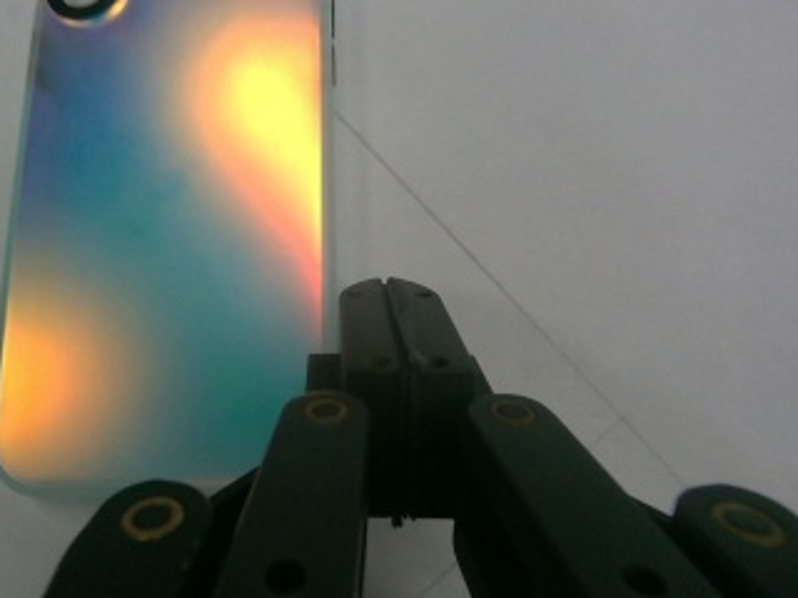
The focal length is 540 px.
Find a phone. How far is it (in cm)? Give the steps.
Pixel: (163, 330)
Opposite edges: (7, 245), (322, 249)
Span in the image = sqrt((322 - 7)^2 + (249 - 245)^2) = 315 px
Physical span: about 7.6 cm
Depth = focal length * physical span / span in the image = 540 * 7.6 / 315 = 13.0 cm
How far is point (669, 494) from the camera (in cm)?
11.2
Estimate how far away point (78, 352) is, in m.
0.124
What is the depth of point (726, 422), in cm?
11.4
